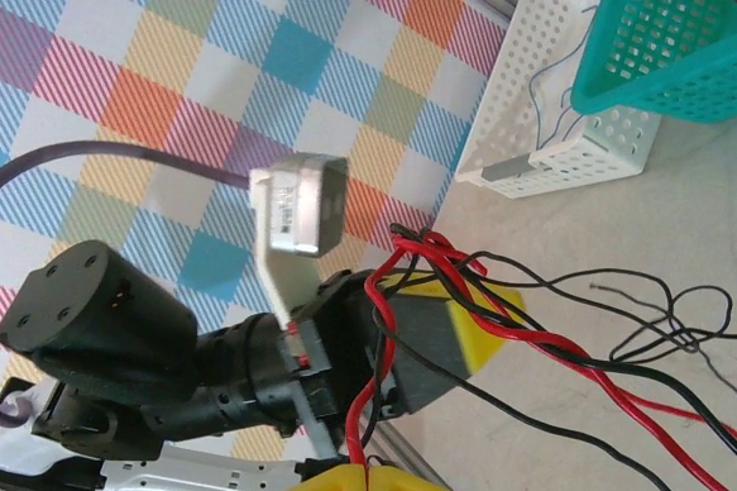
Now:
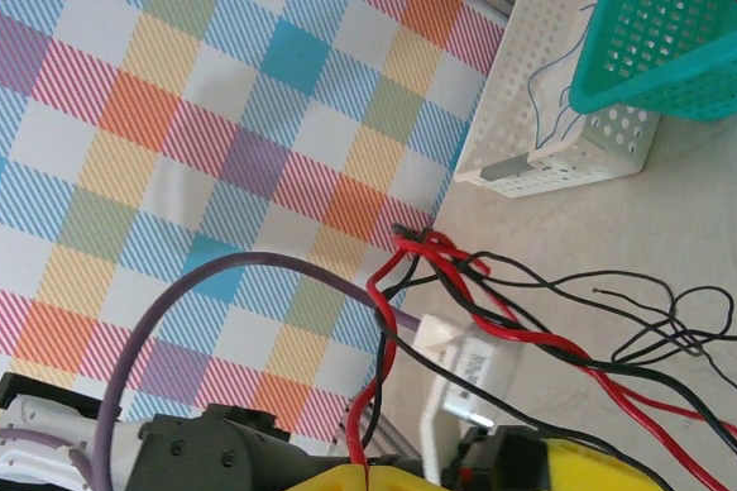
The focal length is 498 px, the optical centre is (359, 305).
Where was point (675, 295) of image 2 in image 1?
[674, 294]
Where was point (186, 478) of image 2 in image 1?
moved
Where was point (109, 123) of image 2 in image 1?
[110, 120]
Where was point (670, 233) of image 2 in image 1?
[670, 234]
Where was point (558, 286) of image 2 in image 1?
[556, 285]
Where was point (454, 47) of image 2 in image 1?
[456, 48]
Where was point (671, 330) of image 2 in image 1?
[669, 329]
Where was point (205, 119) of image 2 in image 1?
[206, 117]
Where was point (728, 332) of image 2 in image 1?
[727, 330]
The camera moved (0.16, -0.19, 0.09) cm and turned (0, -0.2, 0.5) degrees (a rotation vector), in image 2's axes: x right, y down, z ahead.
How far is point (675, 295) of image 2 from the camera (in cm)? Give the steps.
Same point in image 1: (674, 294)
Lens distortion: small
With the camera's turn undone = (674, 294) rotated by (0, 0.2, -0.5) degrees = (676, 291)
Parallax in y = 291 - 295 = -4 px, too small to triangulate
Estimated depth ≈ 37.0 cm
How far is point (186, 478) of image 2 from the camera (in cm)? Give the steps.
Same point in image 1: it moved, so can't triangulate
Estimated depth ≈ 19.9 cm
